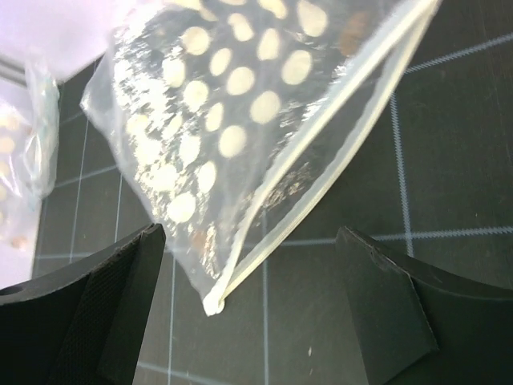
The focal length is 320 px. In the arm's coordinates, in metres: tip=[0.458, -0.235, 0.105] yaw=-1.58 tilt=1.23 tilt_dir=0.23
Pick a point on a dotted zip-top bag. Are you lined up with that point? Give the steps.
Dotted zip-top bag: pixel (212, 96)
Where the gripper would land if lowered straight down: (320, 248)
Gap right in the picture: about -0.096 m
Gap up in the picture: about 0.150 m
Picture right, in the arm's axes = (cos(yaw), sin(yaw)) = (cos(-1.58), sin(-1.58)) = (-0.009, -1.000)
Picture up, in the arm's axes = (-sin(yaw), cos(yaw)) = (1.000, -0.009)
Move = gap right * picture right + gap up * picture up = -0.096 * (-0.009, -1.000) + 0.150 * (1.000, -0.009) = (0.151, 0.095) m
Goal = tip + move = (0.458, -0.235) + (0.151, 0.095) = (0.609, -0.140) m
Length of the move = sqrt(0.151^2 + 0.095^2) = 0.178 m
Lined up (within 0.02 m)? 0.178 >= 0.02, so no
